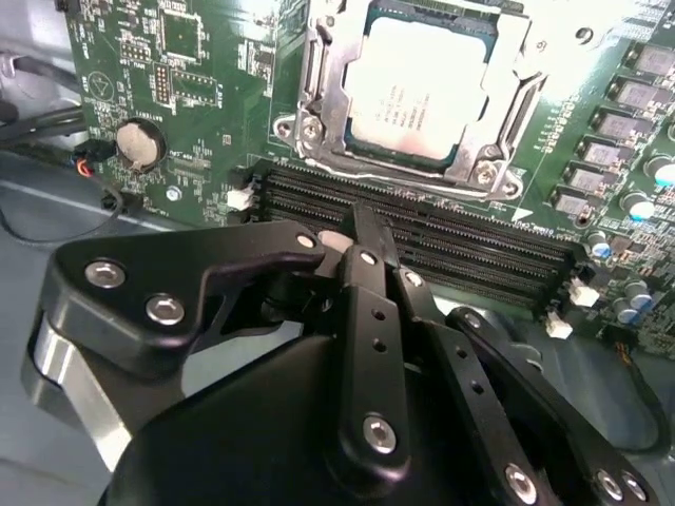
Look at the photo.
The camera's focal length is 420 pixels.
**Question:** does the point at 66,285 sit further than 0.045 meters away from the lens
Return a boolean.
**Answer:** True

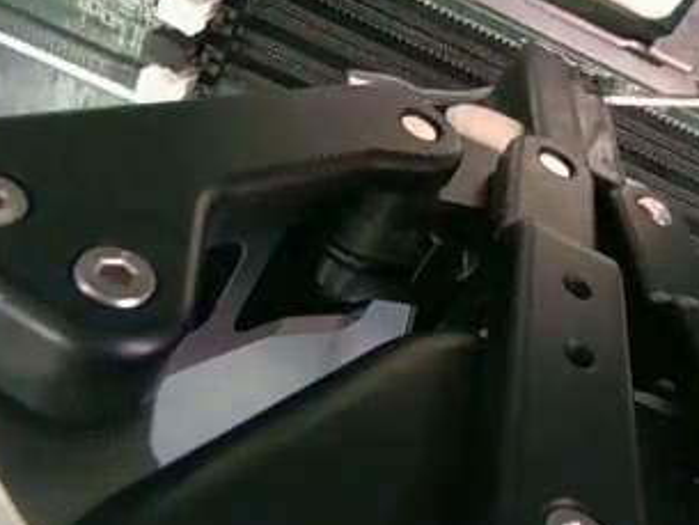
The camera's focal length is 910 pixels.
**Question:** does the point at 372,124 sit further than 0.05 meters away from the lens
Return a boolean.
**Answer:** True

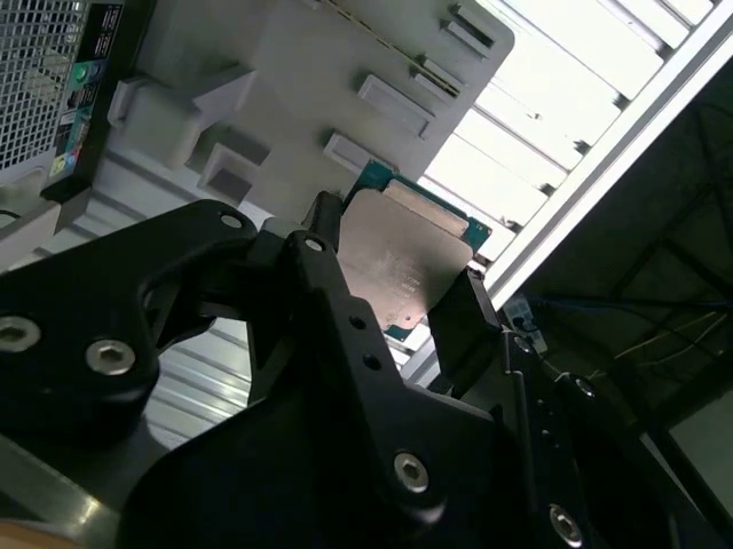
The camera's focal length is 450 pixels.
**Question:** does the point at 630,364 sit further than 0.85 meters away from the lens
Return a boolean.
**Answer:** True

